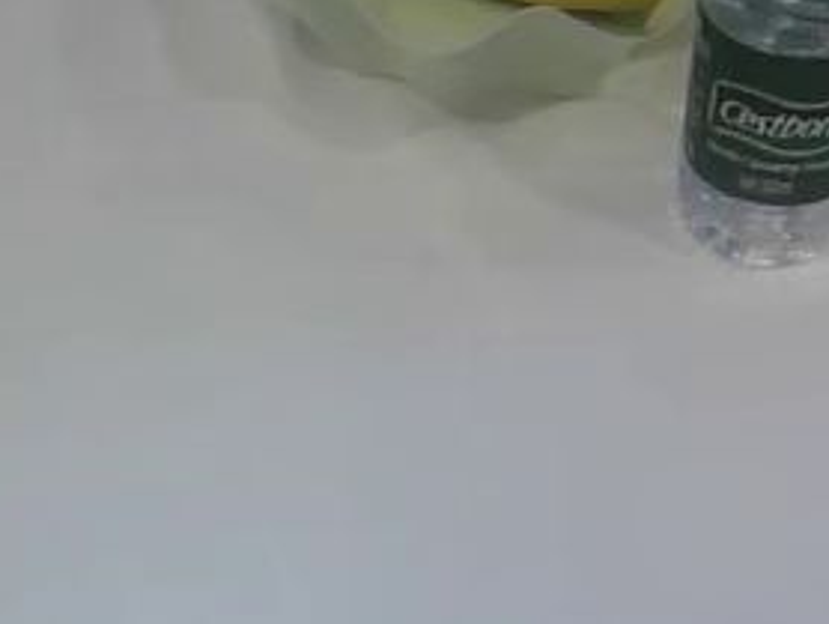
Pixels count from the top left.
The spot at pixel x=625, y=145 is 0.000 meters above the work surface.
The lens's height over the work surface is 0.332 meters.
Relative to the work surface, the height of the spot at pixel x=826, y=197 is 0.027 meters.
